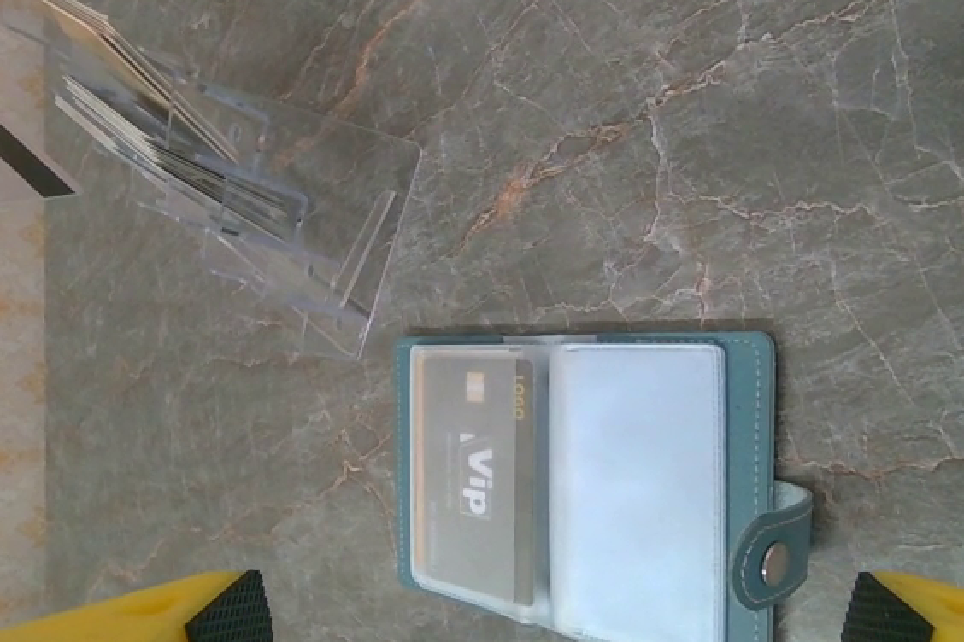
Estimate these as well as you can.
Sliding the grey credit card over to the card holder at (655, 548) would move it in the image in this vertical direction: down.
The correct sideways move for the gripper to avoid the card holder at (655, 548) is to the left.
Which way the card holder at (655, 548) moves to reach the grey credit card, left or right in the image: left.
